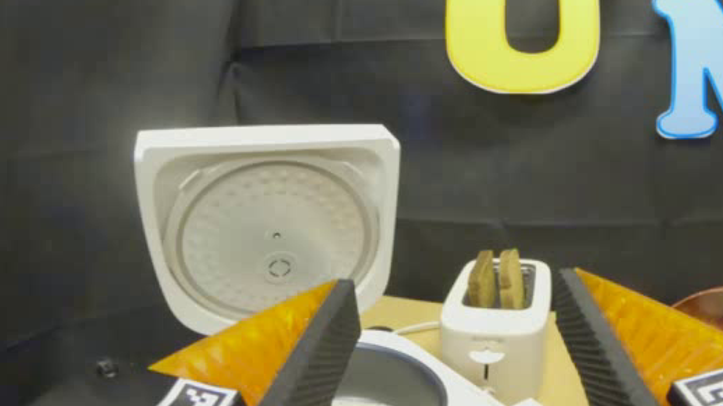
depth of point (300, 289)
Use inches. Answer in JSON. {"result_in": 19.2}
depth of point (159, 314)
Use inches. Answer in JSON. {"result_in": 36.7}
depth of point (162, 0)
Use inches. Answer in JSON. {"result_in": 32.4}
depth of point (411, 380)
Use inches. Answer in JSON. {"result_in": 17.9}
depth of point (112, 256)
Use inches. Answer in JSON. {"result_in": 32.7}
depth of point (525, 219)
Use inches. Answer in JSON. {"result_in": 33.5}
